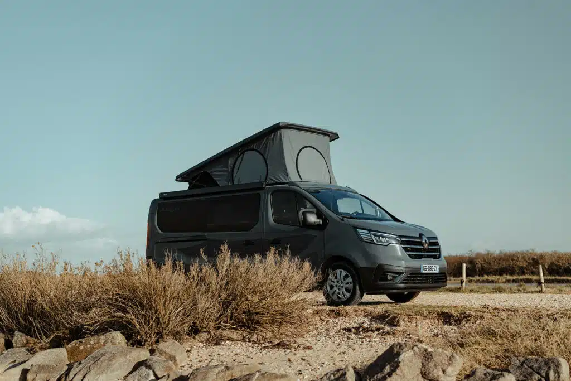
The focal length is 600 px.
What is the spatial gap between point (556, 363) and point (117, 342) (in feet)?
16.7

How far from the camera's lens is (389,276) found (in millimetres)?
9797

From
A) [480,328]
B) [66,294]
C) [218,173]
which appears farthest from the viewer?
[218,173]

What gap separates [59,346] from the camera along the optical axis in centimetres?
884

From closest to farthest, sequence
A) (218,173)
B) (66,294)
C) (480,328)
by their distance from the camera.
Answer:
(480,328)
(66,294)
(218,173)

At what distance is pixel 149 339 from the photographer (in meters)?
7.64

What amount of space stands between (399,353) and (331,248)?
458 centimetres

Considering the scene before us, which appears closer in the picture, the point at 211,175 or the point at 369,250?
the point at 369,250

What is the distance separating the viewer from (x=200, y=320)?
7.91m

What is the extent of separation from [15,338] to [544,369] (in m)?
7.69

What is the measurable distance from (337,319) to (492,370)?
9.71ft

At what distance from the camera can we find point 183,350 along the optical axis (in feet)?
23.5

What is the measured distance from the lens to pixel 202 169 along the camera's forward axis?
15148mm

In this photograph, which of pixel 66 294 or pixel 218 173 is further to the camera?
pixel 218 173

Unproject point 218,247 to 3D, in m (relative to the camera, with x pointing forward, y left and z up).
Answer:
(11.52, 1.29, -1.09)

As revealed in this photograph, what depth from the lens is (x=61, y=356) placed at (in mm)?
7645

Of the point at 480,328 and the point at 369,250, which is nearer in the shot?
the point at 480,328

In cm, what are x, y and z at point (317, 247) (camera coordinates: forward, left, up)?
(1023, -54, -98)

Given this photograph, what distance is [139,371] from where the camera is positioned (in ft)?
21.8

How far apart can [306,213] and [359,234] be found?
37.3 inches

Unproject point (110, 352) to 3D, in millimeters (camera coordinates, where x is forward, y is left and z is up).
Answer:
(7051, 2049, -1895)

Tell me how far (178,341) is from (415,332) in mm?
3049

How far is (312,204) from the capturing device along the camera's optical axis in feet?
34.4
